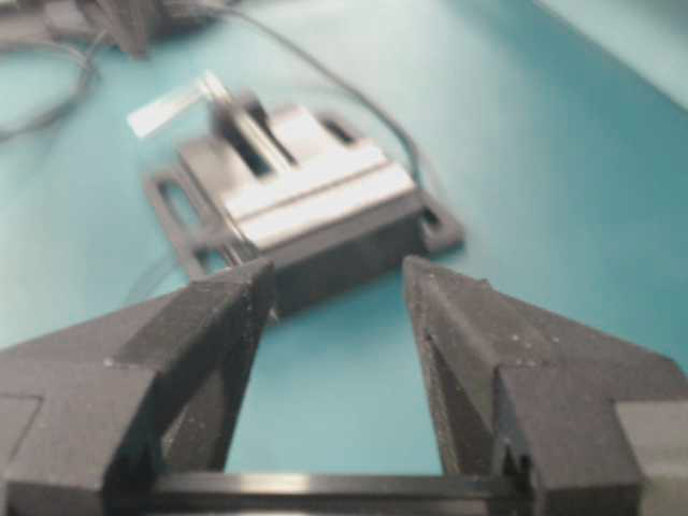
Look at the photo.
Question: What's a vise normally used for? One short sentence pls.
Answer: It clamps a workpiece firmly in place while it's being worked on.

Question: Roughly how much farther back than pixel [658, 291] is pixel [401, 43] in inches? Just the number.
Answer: 11.2

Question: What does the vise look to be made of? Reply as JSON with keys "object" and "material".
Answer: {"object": "vise", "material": "metal"}

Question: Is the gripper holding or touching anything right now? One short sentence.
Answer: No, the gripper is open with nothing between its fingers.

